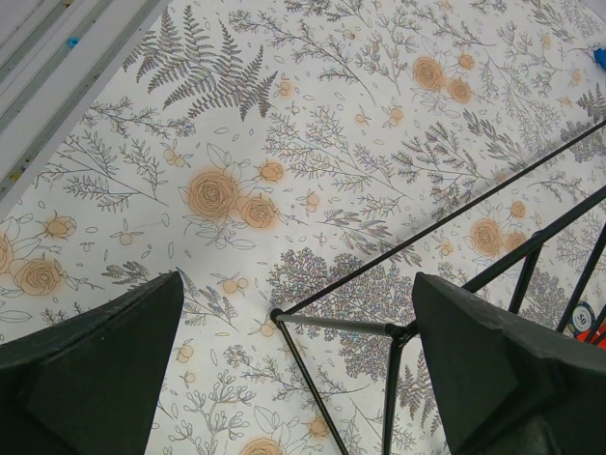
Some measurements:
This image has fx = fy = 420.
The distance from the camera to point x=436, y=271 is 405 millimeters.
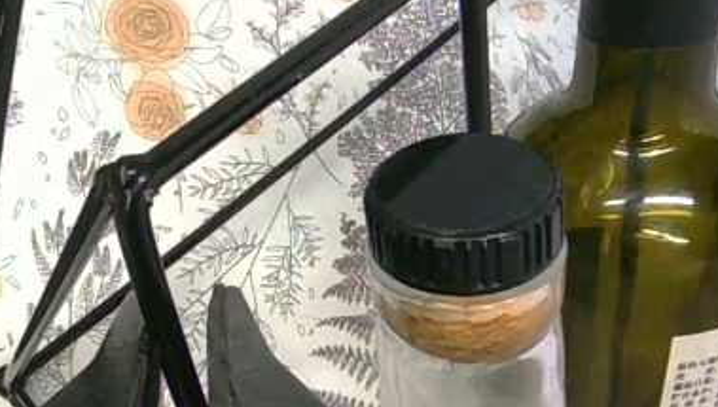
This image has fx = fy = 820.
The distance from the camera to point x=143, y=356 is 105 millimeters.
